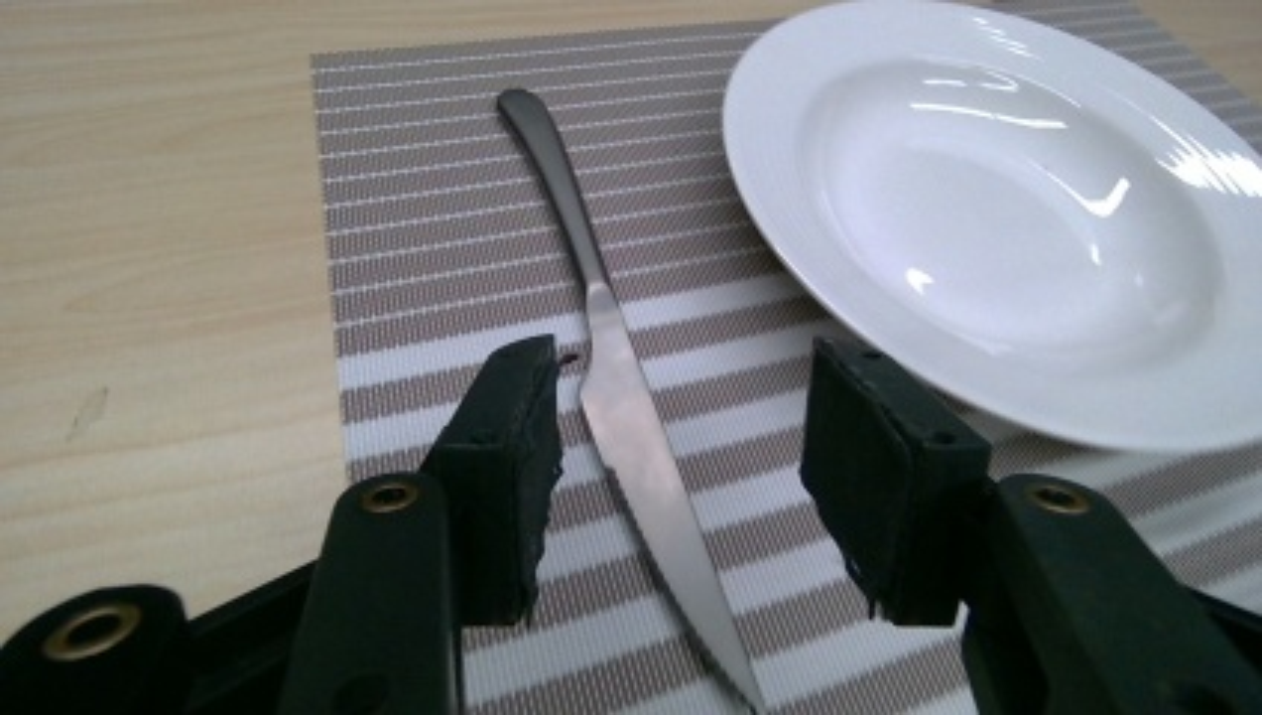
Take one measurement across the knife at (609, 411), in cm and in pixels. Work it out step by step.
True span ≈ 2.0 cm
Opposite edges: (587, 419), (649, 397)
Span in the image = √((649 − 587)² + (419 − 397)²) = 66 px
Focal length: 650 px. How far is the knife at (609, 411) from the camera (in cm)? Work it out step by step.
Depth = focal length × true span / span in the image = 650 × 2.0 / 66 = 19.7 cm
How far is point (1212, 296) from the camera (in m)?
0.217
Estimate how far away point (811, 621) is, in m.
0.169
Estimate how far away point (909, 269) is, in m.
0.231
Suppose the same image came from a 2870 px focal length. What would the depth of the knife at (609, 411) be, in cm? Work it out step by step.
Depth = focal length × true span / span in the image = 2870 × 2.0 / 66 = 87.0 cm
